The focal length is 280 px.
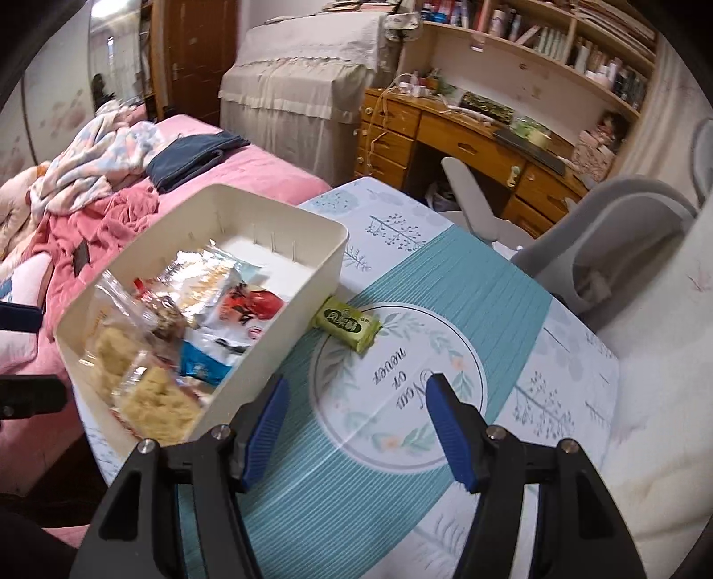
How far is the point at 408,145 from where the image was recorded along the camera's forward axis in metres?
1.081

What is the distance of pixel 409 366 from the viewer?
0.300 meters

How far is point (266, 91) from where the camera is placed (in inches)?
50.53

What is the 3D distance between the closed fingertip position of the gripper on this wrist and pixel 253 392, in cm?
15.0

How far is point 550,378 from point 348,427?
0.285 m

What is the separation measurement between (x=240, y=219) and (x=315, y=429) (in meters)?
0.308

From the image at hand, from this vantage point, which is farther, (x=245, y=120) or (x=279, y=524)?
(x=245, y=120)

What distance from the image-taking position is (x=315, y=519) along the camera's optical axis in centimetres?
19.4

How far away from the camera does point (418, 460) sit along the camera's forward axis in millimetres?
238

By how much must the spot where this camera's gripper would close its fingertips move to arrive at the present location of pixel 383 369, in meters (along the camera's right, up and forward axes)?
(0.027, -0.033, 0.165)

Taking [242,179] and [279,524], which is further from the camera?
[242,179]

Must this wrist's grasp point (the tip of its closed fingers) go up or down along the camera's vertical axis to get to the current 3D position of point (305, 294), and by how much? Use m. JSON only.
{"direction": "up", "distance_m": 0.048}

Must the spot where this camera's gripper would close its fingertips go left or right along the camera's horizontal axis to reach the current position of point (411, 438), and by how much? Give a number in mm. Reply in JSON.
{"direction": "right", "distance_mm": 54}

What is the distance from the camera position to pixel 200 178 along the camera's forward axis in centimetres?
73.3

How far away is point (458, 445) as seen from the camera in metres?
0.078

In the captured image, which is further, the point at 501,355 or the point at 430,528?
the point at 501,355

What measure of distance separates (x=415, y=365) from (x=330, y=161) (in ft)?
4.529

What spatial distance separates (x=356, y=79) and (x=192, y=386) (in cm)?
150.1

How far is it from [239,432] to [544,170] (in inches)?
43.25

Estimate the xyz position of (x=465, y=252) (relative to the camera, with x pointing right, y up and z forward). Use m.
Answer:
(0.181, 0.092, 0.429)

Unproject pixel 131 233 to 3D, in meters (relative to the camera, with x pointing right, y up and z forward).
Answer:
(-0.593, 0.193, 0.511)

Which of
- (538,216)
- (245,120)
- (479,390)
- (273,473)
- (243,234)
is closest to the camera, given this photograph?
(273,473)

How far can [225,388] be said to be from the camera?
0.580ft

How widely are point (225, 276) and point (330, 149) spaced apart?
4.203ft

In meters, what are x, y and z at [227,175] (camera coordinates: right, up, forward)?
(-0.424, 0.428, 0.741)

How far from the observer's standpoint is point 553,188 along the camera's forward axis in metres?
0.736

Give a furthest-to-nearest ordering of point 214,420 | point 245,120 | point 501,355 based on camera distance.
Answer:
point 245,120, point 501,355, point 214,420
